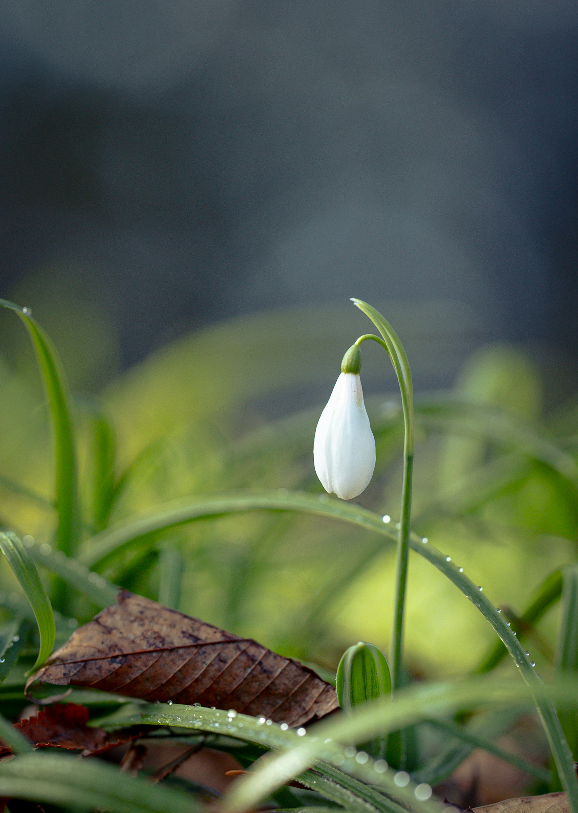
Q: Could you tell me how long the white snowdrop flower is in the real world? [inches]
A: 1.1 inches
Q: So how far away from us is the red leaf fragment in this picture? [inches]
A: 6.4 inches
Q: How wide is the white snowdrop flower from the gripper's point of view? [inches]
A: 0.4 inches
